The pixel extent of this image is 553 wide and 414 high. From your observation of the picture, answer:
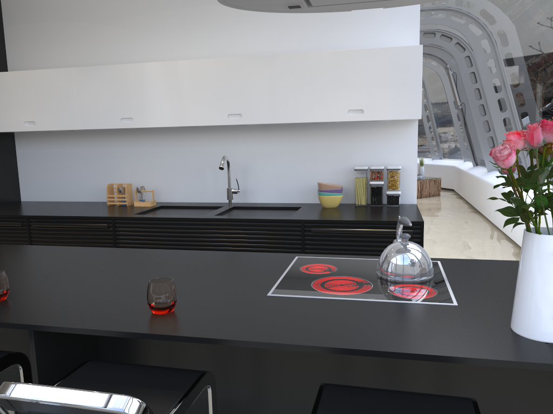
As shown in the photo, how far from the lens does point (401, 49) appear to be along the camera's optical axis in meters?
3.40

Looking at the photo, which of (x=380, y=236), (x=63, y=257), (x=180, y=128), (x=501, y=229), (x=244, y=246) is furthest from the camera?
(x=501, y=229)

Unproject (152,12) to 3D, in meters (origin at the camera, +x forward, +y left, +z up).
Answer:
(4.13, 1.07, 1.68)

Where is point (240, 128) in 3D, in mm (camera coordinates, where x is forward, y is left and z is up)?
(4101, 308, 677)

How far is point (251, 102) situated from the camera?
3.70 metres

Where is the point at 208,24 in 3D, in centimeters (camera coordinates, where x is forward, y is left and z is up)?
(403, 57, 154)

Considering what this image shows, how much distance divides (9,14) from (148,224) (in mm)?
2613

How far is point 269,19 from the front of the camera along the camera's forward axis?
391 centimetres

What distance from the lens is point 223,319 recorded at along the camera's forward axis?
1486 millimetres

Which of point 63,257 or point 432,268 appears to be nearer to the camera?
point 432,268

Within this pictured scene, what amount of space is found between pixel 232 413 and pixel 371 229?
1.73 meters

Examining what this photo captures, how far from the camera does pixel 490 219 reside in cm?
740

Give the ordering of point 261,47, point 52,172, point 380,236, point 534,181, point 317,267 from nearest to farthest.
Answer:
point 534,181 → point 317,267 → point 380,236 → point 261,47 → point 52,172

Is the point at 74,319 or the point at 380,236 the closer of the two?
the point at 74,319

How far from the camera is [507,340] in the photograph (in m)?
1.28

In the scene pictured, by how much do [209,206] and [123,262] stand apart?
1.83m

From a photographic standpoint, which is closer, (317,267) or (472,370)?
(472,370)

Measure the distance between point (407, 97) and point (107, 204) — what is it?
2649 mm

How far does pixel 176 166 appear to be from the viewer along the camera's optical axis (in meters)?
4.28

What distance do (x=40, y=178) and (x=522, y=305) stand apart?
4.47 meters

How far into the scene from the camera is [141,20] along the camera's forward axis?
416cm

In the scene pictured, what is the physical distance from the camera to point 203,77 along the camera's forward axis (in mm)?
3756

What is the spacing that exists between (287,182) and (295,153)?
0.26m
